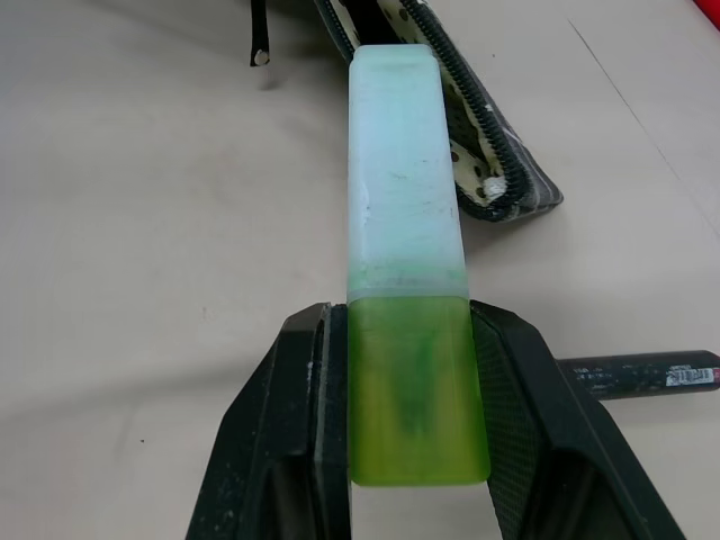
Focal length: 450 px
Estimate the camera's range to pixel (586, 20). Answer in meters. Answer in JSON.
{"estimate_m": 0.345}

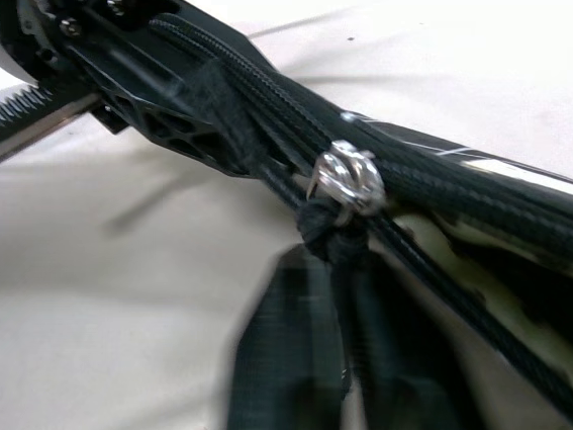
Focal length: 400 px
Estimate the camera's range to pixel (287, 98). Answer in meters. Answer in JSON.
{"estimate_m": 0.081}

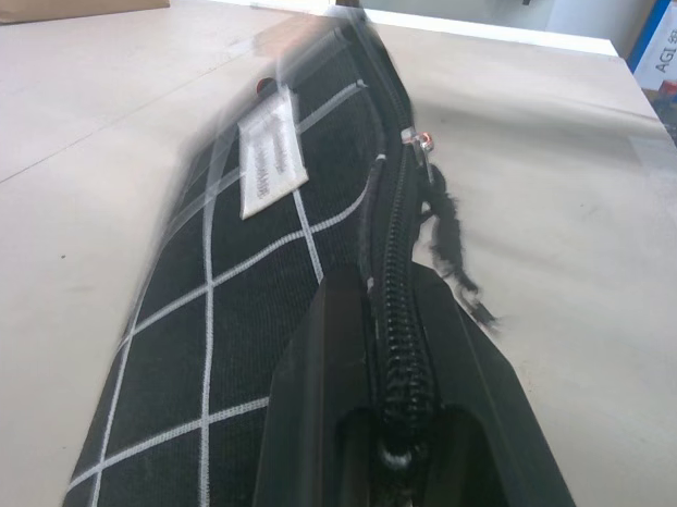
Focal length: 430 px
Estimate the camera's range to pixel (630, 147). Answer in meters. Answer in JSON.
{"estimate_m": 0.317}

